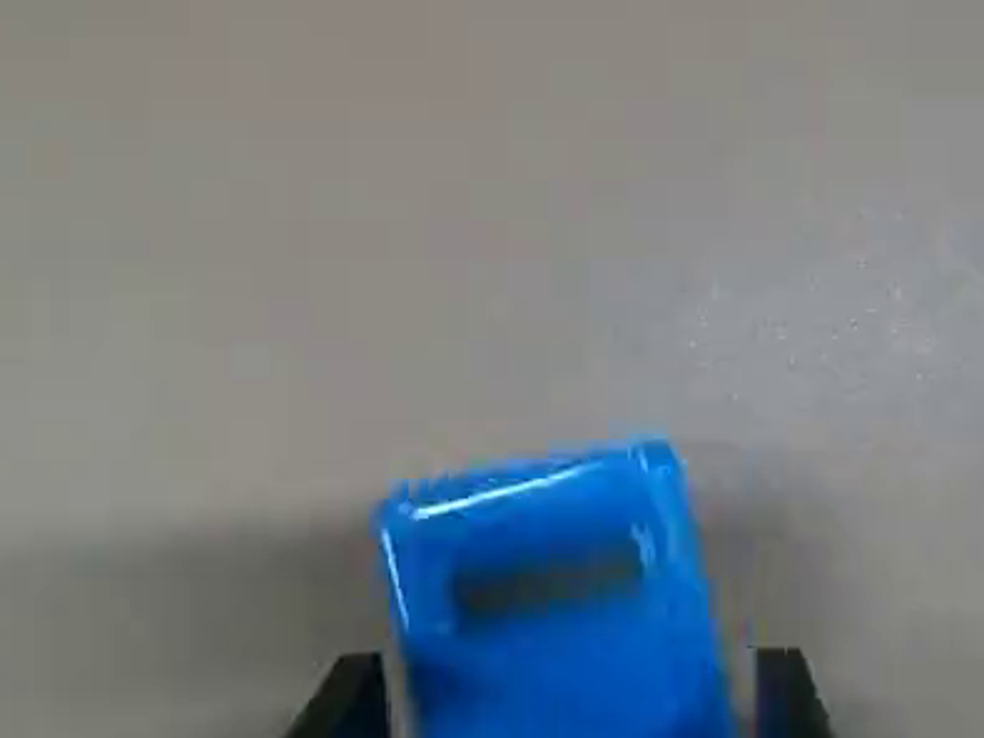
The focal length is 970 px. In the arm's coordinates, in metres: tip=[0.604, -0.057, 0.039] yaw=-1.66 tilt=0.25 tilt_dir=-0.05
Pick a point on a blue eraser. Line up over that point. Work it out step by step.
Blue eraser: pixel (564, 666)
Going straight down, the gripper lands at: (578, 681)
Offset right in the picture ≈ -0.002 m
Offset up in the picture ≈ 0.003 m
Picture right, in the arm's axes = (cos(yaw), sin(yaw)) = (cos(-1.66), sin(-1.66)) = (-0.089, -0.996)
Picture up, in the arm's axes = (-sin(yaw), cos(yaw)) = (0.996, -0.089)
Move = offset right × picture right + offset up × picture up = -0.002 × (-0.089, -0.996) + 0.003 × (0.996, -0.089) = (0.003, 0.002) m
Target = tip + move = (0.604, -0.057) + (0.003, 0.002) = (0.607, -0.055) m
Distance to move = √(0.003² + 0.002²) = 0.004 m
Lined up to begin with (within 0.02 m)? 0.004 < 0.02, so yes
